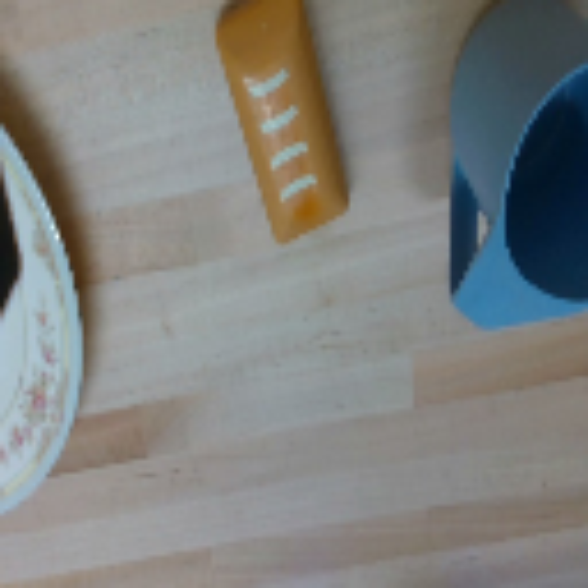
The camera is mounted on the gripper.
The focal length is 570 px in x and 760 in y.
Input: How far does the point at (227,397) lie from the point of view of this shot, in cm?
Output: 38.4 cm
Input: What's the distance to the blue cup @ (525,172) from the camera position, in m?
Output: 0.319 m
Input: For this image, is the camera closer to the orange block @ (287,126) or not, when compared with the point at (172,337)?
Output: yes
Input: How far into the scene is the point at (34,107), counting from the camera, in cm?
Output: 31.4 cm
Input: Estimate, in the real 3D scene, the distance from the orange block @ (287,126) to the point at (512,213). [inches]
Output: 4.8 in
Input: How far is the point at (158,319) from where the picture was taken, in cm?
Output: 36.2 cm
